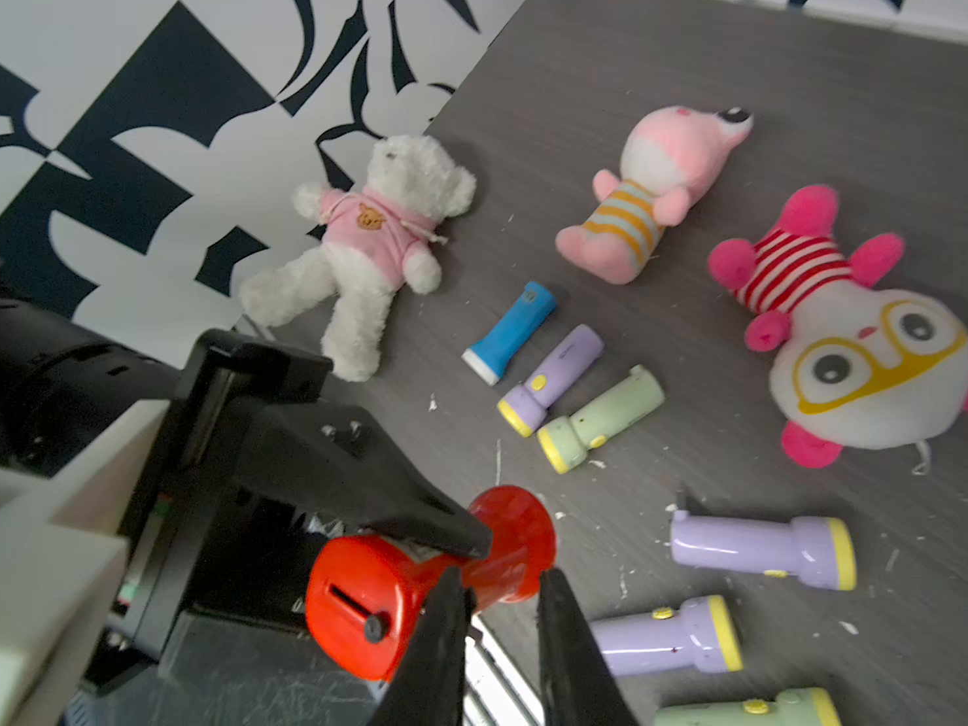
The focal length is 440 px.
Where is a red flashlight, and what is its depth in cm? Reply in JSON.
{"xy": [375, 577], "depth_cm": 12.5}
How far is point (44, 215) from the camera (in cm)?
48.9
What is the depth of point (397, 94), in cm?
70.9
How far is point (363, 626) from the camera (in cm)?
12.1
